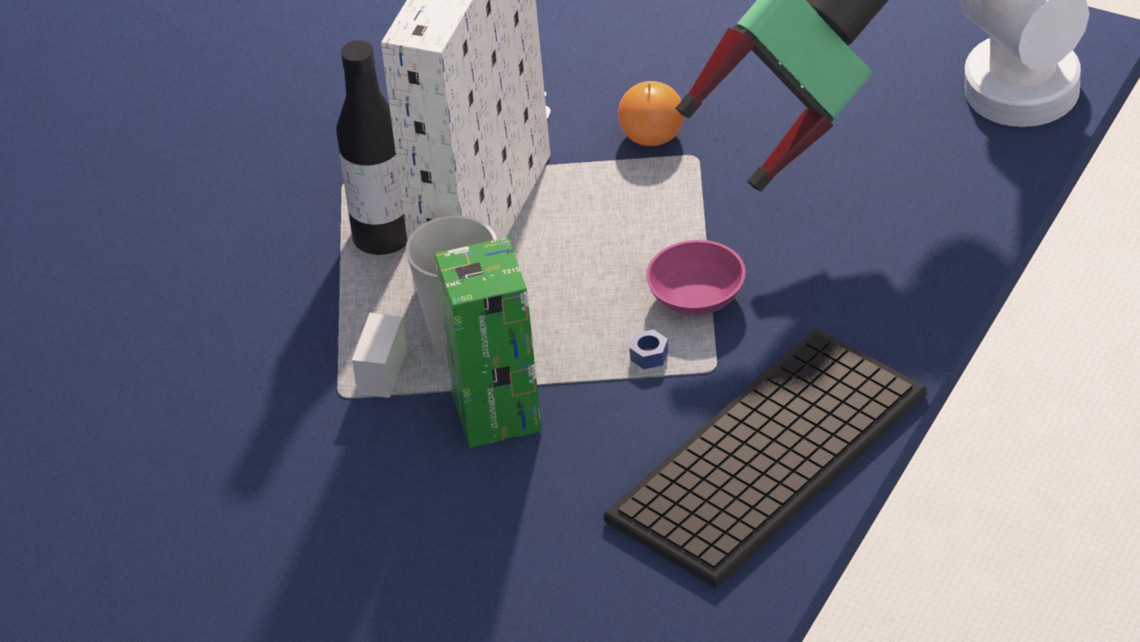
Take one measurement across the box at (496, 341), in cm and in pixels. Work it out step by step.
Physical size: about 8.0 cm
Edge pixels: (446, 347), (531, 337)
Size in the image = sqrt((531 - 446)^2 + (347 - 337)^2) = 86 px
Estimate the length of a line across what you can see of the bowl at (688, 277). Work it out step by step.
Physical size: about 9.2 cm
Edge pixels: (646, 277), (744, 277)
Size in the image = 744 - 646 = 98 px
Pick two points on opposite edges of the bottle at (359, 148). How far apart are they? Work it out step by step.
Physical size: about 5.3 cm
Edge pixels: (339, 151), (394, 144)
Size in the image = sqrt((394 - 339)^2 + (151 - 144)^2) = 55 px
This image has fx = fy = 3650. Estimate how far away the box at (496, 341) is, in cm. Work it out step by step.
Depth = focal length * physical size / size in the image = 3650 * 8.0 / 86 = 339.5 cm
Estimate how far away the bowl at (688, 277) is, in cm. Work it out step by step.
Depth = focal length * physical size / size in the image = 3650 * 9.2 / 98 = 342.7 cm
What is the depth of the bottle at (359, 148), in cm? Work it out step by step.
Depth = focal length * physical size / size in the image = 3650 * 5.3 / 55 = 351.7 cm
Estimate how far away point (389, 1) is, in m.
3.815
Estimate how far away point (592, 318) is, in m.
3.445
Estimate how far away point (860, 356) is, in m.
3.366
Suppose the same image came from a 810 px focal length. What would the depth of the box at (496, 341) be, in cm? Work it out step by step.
Depth = focal length * physical size / size in the image = 810 * 8.0 / 86 = 75.3 cm
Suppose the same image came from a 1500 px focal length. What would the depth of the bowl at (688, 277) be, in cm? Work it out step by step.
Depth = focal length * physical size / size in the image = 1500 * 9.2 / 98 = 140.8 cm
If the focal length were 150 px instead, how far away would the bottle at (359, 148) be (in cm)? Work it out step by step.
Depth = focal length * physical size / size in the image = 150 * 5.3 / 55 = 14.5 cm
